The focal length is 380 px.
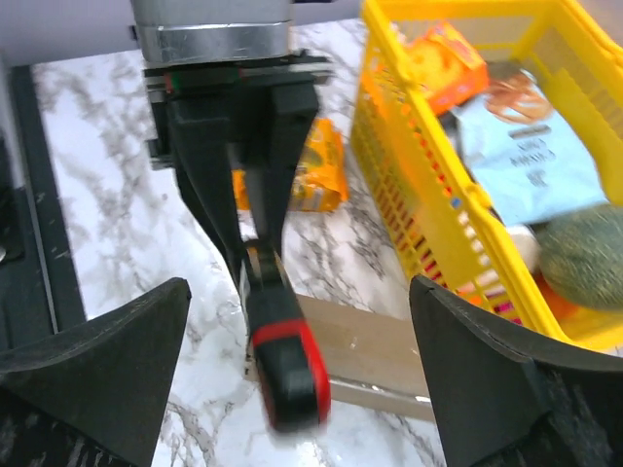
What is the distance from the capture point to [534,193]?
0.485 metres

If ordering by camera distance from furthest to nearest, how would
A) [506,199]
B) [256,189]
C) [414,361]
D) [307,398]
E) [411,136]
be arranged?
[506,199]
[411,136]
[414,361]
[256,189]
[307,398]

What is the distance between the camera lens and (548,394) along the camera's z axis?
0.067 metres

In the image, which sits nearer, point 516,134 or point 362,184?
point 516,134

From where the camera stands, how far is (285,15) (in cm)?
10.7

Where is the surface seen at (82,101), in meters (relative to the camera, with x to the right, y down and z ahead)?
(-0.373, -0.215, 0.608)

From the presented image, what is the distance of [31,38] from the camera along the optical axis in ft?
2.055

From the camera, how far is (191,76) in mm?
143

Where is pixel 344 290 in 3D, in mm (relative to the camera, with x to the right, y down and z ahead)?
(42, 76, 534)

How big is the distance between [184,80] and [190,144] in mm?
24

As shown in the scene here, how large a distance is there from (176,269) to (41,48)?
478mm

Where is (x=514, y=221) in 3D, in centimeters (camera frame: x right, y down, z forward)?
(23.7, -1.7, 44.9)

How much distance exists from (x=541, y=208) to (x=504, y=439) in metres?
0.472

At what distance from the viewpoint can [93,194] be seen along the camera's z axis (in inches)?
21.20

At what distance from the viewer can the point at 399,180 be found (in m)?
0.494

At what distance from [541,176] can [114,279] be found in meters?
0.572

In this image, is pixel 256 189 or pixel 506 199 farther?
pixel 506 199

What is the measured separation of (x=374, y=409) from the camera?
465mm

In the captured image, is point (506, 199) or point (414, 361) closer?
point (414, 361)

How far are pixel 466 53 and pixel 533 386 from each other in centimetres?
50.0

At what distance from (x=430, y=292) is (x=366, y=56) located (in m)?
0.455

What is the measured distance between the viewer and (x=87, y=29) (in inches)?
25.36

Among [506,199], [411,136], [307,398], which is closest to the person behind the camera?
[307,398]
